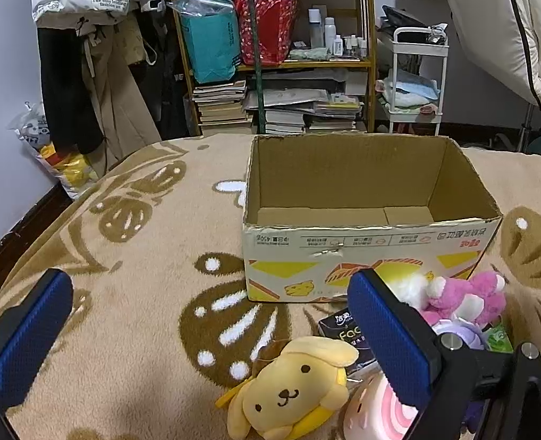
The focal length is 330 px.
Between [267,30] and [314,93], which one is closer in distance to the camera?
[267,30]

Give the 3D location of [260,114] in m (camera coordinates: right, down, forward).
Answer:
(-0.029, -0.369, 1.117)

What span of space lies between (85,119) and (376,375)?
1.118m

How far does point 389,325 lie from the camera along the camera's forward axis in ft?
0.274

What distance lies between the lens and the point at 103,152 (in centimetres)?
108.6

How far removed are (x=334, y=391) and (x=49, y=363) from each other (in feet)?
0.899

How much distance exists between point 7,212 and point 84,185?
334 millimetres

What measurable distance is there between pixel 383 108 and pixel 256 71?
0.455 metres

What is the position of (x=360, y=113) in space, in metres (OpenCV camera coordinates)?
(0.356, -0.394, 1.188)

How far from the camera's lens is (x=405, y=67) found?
110.1cm

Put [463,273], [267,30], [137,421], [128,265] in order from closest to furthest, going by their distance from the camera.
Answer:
[137,421], [463,273], [128,265], [267,30]

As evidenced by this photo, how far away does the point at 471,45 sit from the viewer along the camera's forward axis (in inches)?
33.60

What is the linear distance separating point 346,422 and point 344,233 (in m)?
0.155

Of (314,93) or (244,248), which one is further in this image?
(314,93)

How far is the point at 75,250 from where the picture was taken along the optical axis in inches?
15.87

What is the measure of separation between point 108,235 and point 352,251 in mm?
335

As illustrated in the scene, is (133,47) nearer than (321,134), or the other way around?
(321,134)

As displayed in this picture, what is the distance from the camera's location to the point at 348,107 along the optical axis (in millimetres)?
1153

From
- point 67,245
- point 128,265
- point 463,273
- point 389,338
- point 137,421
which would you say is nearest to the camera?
point 389,338

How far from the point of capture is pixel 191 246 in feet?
1.300

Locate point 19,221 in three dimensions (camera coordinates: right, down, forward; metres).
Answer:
(-0.951, 0.037, 0.992)

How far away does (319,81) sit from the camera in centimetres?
115.0

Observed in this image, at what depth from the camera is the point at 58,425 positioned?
20.9 centimetres
